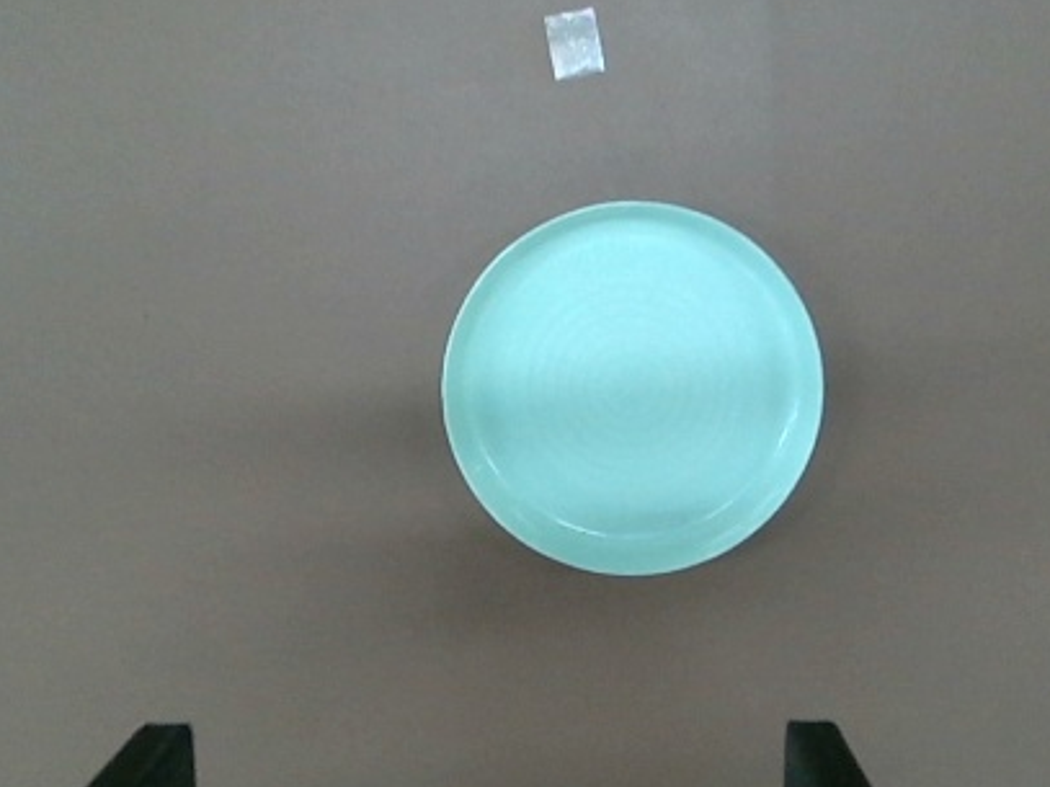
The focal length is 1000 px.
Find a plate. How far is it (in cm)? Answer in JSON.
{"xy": [630, 357], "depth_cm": 49.4}
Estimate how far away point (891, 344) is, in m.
0.49
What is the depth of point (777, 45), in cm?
47.0
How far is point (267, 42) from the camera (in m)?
0.47
